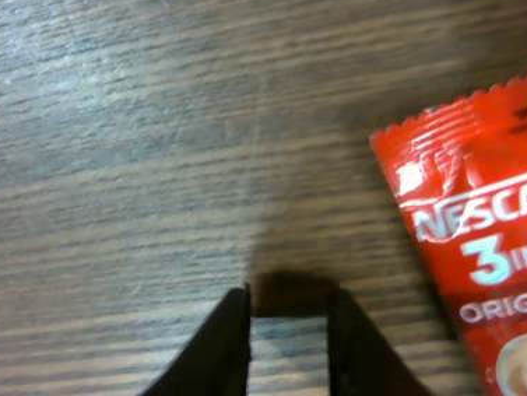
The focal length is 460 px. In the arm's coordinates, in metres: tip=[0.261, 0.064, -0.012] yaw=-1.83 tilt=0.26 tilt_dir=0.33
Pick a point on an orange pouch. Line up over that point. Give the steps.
Orange pouch: pixel (488, 171)
Where the gripper would land: (292, 300)
Offset right in the image ≈ 0.035 m
Offset up in the image ≈ 0.034 m
Image right, in the arm's axes = (cos(yaw), sin(yaw)) = (cos(-1.83), sin(-1.83)) = (-0.256, -0.967)
Image up, in the arm's axes = (-sin(yaw), cos(yaw)) = (0.967, -0.256)
Move = offset right × image right + offset up × image up = 0.035 × (-0.256, -0.967) + 0.034 × (0.967, -0.256) = (0.024, -0.043) m
Target = tip + move = (0.261, 0.064) + (0.024, -0.043) = (0.285, 0.021) m
Length of the move = √(0.024² + (-0.043)²) = 0.049 m
Lined up before moving (within 0.02 m)? 0.049 ≥ 0.02, so no
